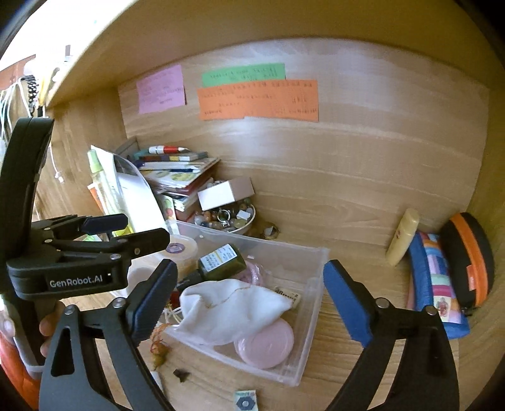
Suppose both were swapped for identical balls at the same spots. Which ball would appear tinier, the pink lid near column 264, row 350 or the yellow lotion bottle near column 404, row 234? the yellow lotion bottle
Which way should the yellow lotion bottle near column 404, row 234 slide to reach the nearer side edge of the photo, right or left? right
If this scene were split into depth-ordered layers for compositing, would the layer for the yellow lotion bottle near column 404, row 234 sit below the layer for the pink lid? yes
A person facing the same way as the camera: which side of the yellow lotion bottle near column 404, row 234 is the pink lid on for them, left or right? left
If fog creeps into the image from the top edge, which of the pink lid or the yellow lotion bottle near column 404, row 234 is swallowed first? the yellow lotion bottle
